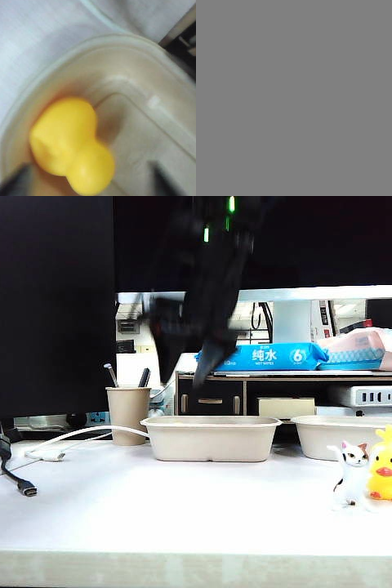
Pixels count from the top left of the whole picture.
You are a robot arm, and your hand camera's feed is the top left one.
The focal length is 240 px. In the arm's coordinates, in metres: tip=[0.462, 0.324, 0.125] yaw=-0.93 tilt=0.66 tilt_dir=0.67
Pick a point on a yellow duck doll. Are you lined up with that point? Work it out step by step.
Yellow duck doll: pixel (71, 143)
Spot straight below the gripper: (101, 145)
Gap right in the picture: about -0.016 m
Gap up in the picture: about 0.002 m
Picture right, in the arm's axes = (cos(yaw), sin(yaw)) = (cos(-0.93), sin(-0.93)) = (0.598, -0.802)
Picture up, in the arm's axes = (-sin(yaw), cos(yaw)) = (0.802, 0.598)
Move = gap right * picture right + gap up * picture up = -0.016 * (0.598, -0.802) + 0.002 * (0.802, 0.598) = (-0.008, 0.014) m
New position = tip + move = (0.462, 0.324) + (-0.008, 0.014) = (0.454, 0.338) m
Distance to move = sqrt((-0.008)^2 + 0.014^2) = 0.016 m
Lined up (within 0.02 m)? 0.016 < 0.02, so yes
